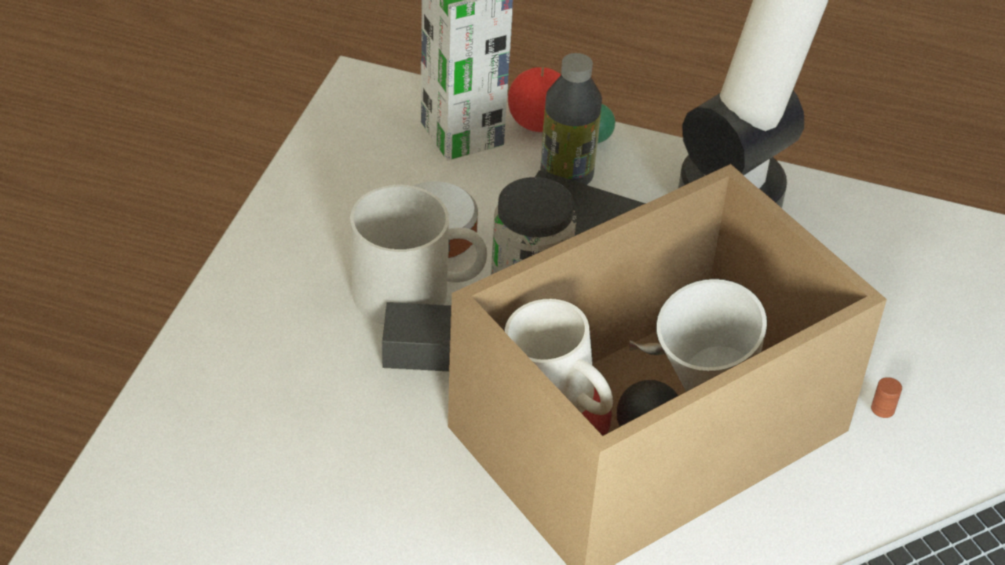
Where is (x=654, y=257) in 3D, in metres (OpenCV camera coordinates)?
(0.136, -0.022, 1.526)

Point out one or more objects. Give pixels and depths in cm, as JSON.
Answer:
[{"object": "mug", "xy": [557, 339], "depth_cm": 145.2}]

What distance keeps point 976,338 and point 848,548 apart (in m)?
0.295

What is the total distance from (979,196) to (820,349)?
1.475 meters

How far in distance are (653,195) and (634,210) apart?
27.4 centimetres

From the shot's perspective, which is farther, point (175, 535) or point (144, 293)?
point (144, 293)

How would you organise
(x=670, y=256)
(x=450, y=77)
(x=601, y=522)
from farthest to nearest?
1. (x=450, y=77)
2. (x=670, y=256)
3. (x=601, y=522)

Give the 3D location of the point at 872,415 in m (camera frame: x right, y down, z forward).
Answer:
(0.336, 0.121, 1.550)

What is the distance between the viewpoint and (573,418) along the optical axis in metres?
1.308

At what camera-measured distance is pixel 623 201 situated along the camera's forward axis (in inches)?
67.23

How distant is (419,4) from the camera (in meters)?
3.072

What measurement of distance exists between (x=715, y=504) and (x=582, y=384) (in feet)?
0.544

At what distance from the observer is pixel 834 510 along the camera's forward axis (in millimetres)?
1471

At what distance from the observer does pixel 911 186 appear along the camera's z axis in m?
2.779

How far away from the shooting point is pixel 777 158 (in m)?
2.815

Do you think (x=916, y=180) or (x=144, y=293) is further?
(x=916, y=180)

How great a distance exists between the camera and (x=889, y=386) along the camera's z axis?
153.2 cm

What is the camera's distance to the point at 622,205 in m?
1.703
